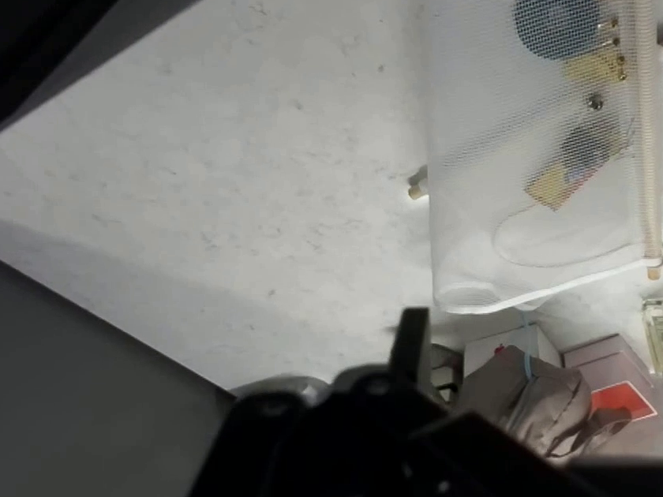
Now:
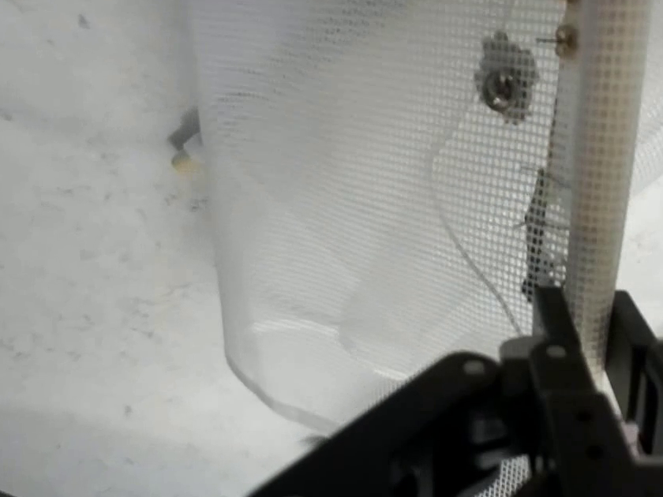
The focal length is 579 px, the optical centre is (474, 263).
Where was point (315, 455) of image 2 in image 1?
on the gripper
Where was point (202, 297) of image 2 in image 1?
[367, 229]
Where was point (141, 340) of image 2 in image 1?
[309, 249]
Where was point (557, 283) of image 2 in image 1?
moved
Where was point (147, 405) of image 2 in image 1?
[288, 291]
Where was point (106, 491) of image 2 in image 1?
[220, 346]
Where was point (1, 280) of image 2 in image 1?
[232, 198]
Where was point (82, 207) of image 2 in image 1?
[317, 165]
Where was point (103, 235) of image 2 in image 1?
[322, 183]
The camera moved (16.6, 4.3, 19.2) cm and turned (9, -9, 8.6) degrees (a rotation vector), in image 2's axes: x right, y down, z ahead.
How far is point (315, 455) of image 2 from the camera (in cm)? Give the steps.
Same point in image 1: it moves with the camera, so can't triangulate
Estimated depth ~ 9.5 cm
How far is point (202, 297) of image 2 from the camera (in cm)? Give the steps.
Same point in image 1: (367, 229)
Lens distortion: small
Corrected for the turn = (367, 229) rotated by (-9, 9, -8.6) degrees = (462, 329)
Shift in x = 462 - 202 = 260 px
Pixels from centre = 462 - 474 = -12 px
Depth = (focal length * move right - pixels from centre * move ahead) / shift = (579 * 16.6 - (-12) * 19.2) / 260 = (9611.4 - (-230.4)) / 260 = 9841.8 / 260 = 37.9 cm
